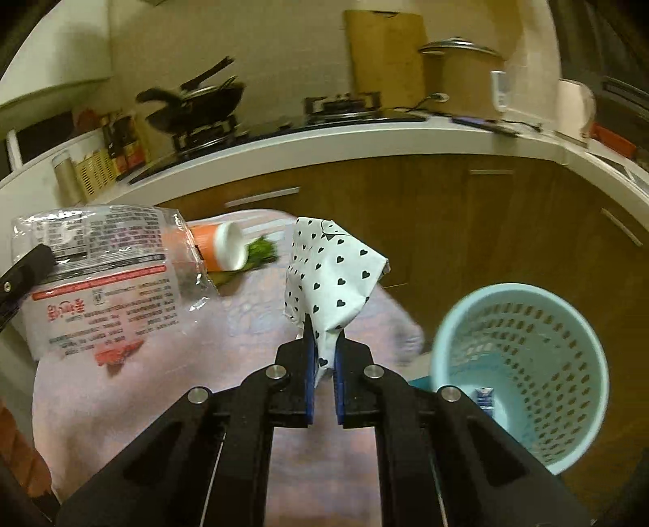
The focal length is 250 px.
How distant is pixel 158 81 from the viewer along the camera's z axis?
63.8cm

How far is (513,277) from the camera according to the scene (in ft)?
2.17

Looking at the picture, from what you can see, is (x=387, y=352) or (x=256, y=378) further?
(x=387, y=352)

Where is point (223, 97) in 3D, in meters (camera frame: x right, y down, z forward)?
(-0.260, -0.431, 0.507)

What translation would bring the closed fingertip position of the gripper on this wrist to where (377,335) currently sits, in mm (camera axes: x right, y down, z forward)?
(45, 26, 79)

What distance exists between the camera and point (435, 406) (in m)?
0.06

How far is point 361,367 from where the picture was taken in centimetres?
8.1

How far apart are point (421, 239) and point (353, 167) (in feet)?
0.78

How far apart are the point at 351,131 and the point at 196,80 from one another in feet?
1.72

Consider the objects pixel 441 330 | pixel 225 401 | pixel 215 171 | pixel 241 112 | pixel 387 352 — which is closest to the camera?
pixel 225 401

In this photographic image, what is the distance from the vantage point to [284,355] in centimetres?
8.6

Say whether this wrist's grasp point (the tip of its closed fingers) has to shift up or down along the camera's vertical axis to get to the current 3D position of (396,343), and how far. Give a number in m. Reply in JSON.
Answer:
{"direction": "down", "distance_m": 0.038}

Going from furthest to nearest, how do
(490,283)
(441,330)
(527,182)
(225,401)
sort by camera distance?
(490,283) > (527,182) > (441,330) > (225,401)

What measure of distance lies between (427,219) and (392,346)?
15.34 inches

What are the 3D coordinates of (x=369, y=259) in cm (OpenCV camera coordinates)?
(1.9, -0.2, 10.1)

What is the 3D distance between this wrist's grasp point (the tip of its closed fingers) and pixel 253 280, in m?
0.18

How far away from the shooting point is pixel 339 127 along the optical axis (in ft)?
1.40

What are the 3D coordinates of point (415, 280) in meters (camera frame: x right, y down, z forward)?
(0.239, 0.045, 0.624)

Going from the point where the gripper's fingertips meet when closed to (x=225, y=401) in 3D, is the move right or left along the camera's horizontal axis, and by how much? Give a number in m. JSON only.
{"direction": "left", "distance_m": 0.032}

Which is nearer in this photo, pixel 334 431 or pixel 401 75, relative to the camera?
pixel 334 431

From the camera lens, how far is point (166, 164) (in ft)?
1.58

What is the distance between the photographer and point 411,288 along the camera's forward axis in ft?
2.10

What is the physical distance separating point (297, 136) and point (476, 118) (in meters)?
0.48

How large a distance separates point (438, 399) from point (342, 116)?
64.0 centimetres

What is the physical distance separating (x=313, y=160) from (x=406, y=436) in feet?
1.40

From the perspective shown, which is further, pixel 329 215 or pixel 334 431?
pixel 329 215

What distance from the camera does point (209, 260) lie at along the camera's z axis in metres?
0.23
